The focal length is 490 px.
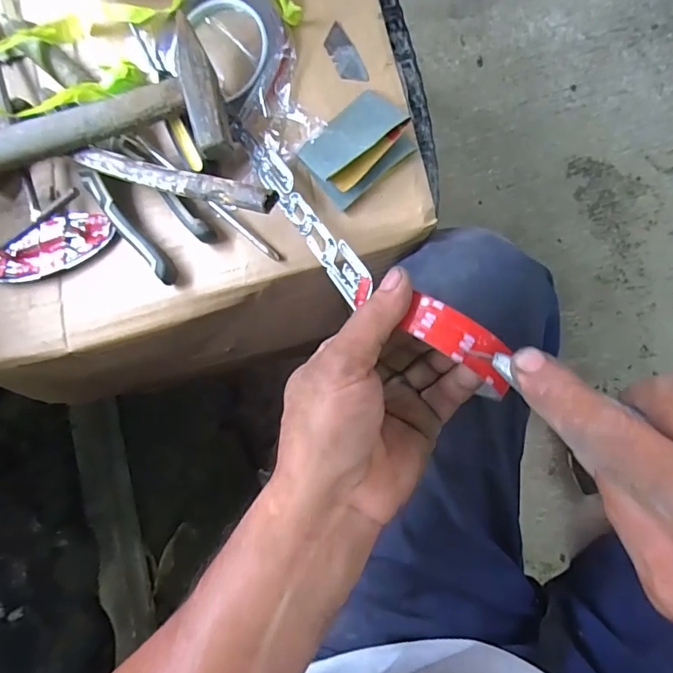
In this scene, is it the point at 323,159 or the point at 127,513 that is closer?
the point at 323,159

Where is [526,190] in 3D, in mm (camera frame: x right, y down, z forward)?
(310, -239, 786)

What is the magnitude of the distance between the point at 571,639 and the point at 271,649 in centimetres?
28.3

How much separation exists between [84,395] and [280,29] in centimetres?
36.3

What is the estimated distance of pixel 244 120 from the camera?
355mm

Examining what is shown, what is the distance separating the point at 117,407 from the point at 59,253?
18.71 inches

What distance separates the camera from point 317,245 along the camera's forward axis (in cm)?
31.4

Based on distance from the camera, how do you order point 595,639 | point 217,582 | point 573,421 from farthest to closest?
point 595,639
point 217,582
point 573,421

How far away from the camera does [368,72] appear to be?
352 millimetres

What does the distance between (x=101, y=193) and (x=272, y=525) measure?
0.932 feet

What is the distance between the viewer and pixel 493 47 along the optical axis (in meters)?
0.814

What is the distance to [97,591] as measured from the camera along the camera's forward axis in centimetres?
73.4

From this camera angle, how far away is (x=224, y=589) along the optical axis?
23.1 centimetres

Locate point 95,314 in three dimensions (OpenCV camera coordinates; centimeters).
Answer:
(-18.4, -1.7, 36.9)

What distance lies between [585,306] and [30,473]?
2.853 ft

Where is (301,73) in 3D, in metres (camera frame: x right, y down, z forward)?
(-0.027, -0.197, 0.361)

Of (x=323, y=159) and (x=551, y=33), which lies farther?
(x=551, y=33)

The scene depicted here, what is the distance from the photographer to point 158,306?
1.185 ft

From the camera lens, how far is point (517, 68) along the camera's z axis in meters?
0.806

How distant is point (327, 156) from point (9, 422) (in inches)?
24.87

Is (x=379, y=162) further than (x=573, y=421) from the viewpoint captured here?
Yes

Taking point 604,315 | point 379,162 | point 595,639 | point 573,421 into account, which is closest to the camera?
point 573,421

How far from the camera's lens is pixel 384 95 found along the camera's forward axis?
34.7cm
